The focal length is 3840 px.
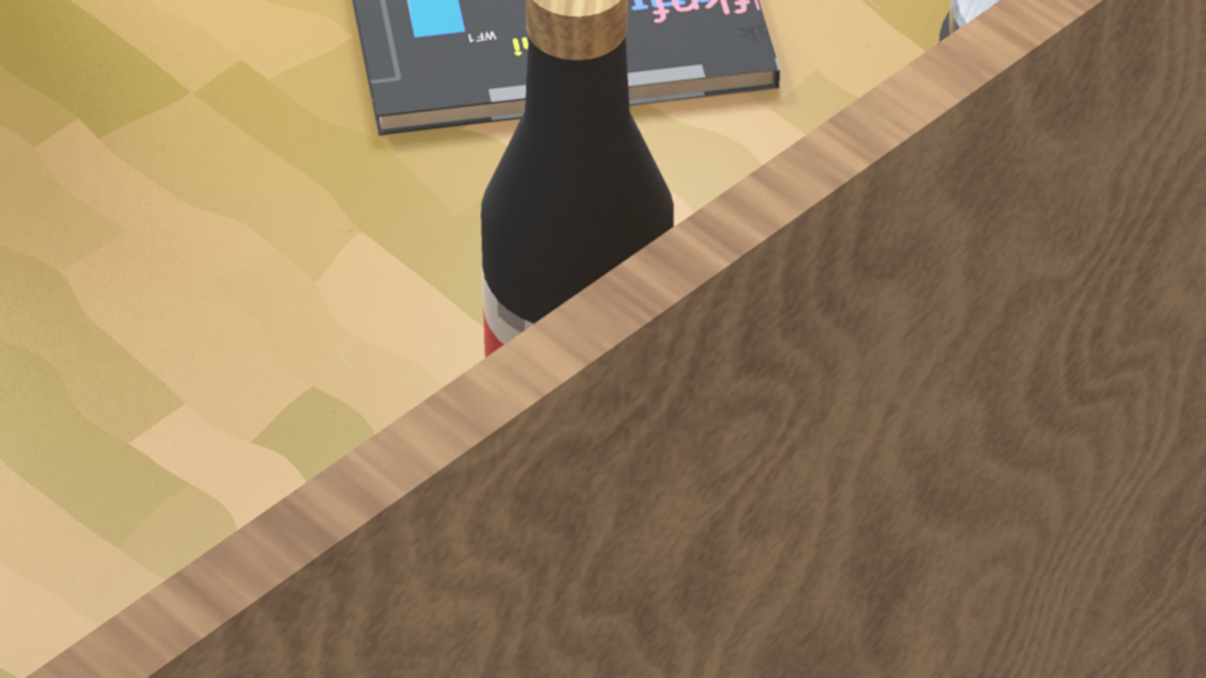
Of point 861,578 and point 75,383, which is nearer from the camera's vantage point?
point 861,578

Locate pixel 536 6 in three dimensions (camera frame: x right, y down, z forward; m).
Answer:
(-0.019, -0.097, 1.113)

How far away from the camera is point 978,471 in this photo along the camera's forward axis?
118.1 centimetres

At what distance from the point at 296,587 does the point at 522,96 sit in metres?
0.503

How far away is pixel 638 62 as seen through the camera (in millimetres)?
1423

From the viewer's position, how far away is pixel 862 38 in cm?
144.8

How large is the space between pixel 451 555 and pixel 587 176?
0.672 feet

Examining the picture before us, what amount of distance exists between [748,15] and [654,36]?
3.7 centimetres

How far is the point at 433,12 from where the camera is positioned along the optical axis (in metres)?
1.442

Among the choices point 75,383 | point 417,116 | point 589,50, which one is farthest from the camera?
point 417,116

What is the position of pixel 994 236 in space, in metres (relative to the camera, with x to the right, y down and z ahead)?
(0.113, -0.029, 1.103)

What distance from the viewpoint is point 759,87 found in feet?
4.682

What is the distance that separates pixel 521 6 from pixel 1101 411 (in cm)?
32.6

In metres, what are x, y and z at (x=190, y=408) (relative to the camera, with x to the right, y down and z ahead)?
(-0.141, 0.024, 1.316)

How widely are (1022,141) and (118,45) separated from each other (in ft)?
1.549

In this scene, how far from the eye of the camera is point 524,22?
1438 mm

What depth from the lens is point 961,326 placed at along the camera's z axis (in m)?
1.119

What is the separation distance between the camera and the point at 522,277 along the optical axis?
1.173 metres

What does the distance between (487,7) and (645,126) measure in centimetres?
8.1

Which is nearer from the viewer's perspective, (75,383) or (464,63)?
(75,383)

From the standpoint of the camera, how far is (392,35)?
1433 mm

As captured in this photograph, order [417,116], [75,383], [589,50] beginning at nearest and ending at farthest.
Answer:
[589,50], [75,383], [417,116]

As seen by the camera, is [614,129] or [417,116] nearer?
[614,129]
